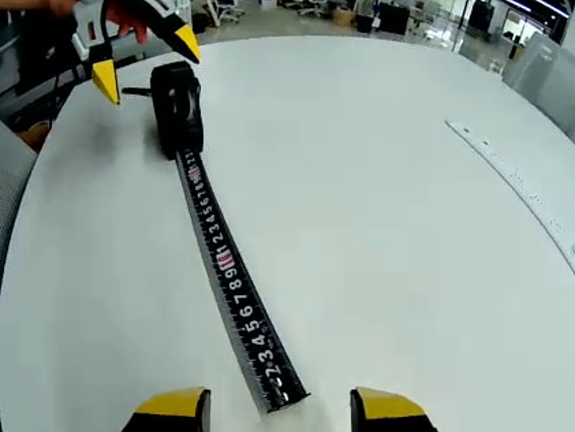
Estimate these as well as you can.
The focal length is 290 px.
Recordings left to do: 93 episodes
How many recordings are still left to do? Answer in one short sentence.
There are 93 episodes left to record.
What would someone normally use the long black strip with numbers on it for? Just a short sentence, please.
It is used for measuring lengths and distances.
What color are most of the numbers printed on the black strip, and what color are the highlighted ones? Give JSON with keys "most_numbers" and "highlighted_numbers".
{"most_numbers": "white", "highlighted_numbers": "red or pink"}
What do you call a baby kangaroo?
A joey
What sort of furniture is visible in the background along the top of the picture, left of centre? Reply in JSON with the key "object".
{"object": "office chairs"}
Which lies at the greater depth: the surface at 413,371 or the point at 176,104?
the point at 176,104
I'm trying to tell which is farther from the camera, the point at 514,193 or the blade at 235,280.
the point at 514,193
Can you see whether the surface at 201,138 or the surface at 131,406 is farther from the camera?
the surface at 201,138
